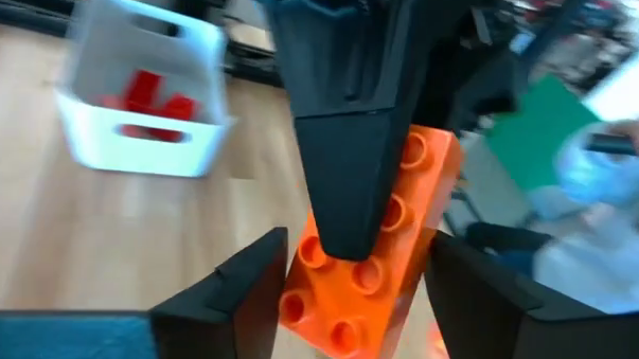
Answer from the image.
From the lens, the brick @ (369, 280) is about 87 millimetres away.
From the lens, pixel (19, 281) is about 243 millimetres away.
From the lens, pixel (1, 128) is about 313 millimetres away.
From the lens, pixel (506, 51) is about 117 millimetres away.
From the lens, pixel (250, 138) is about 451 millimetres away.
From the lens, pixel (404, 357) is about 333 millimetres away.
